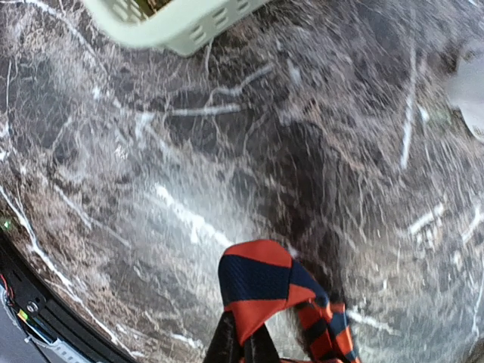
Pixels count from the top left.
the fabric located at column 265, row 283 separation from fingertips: 1.8 centimetres.
